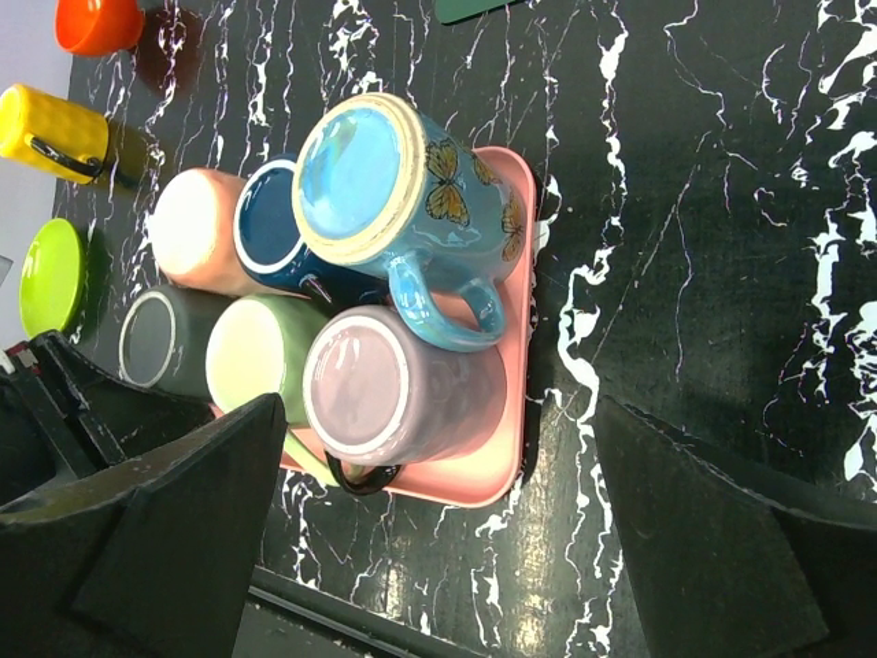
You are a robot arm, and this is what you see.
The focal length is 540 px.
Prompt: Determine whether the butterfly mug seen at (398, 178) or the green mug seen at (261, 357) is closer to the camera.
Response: the butterfly mug

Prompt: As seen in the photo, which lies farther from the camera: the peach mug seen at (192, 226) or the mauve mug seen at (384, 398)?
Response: the peach mug

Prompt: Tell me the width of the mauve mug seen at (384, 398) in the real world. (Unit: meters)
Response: 0.070 meters

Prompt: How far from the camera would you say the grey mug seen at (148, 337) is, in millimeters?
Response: 376 millimeters

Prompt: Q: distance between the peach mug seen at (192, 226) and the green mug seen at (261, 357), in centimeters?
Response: 11.4 centimeters

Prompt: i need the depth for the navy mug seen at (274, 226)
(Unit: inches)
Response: 12.7 inches

